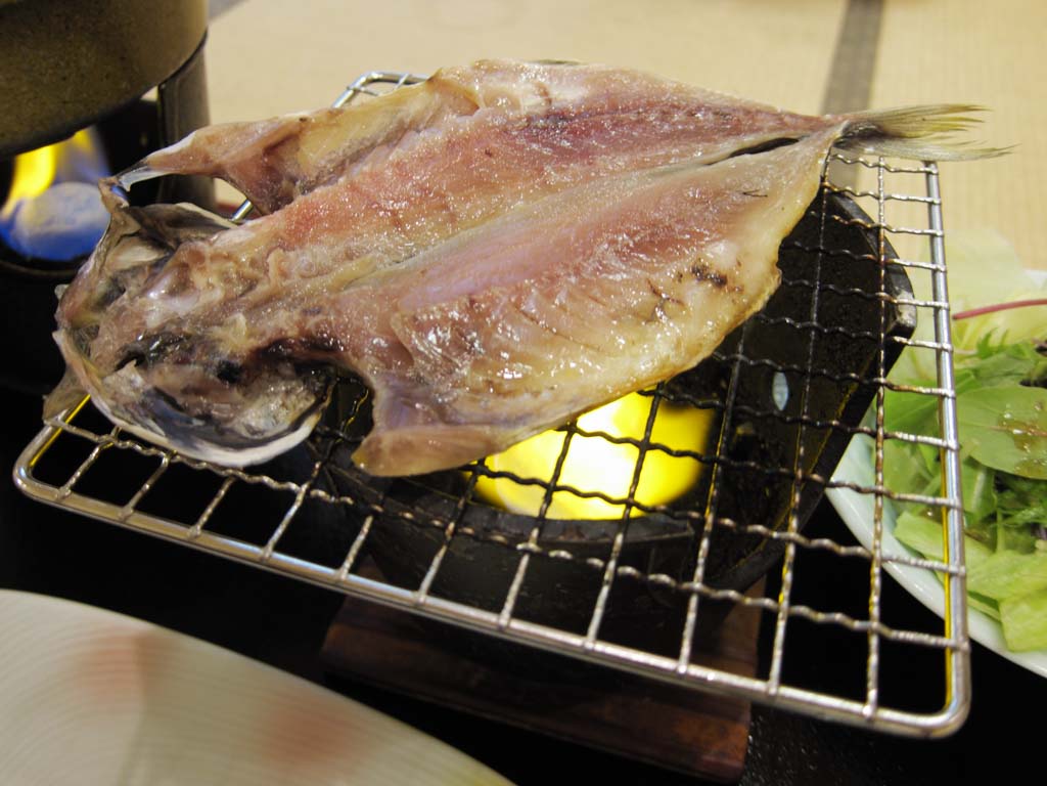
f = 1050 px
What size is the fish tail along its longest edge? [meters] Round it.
0.03

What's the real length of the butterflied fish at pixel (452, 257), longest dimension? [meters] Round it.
0.16

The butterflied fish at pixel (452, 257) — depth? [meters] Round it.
0.19

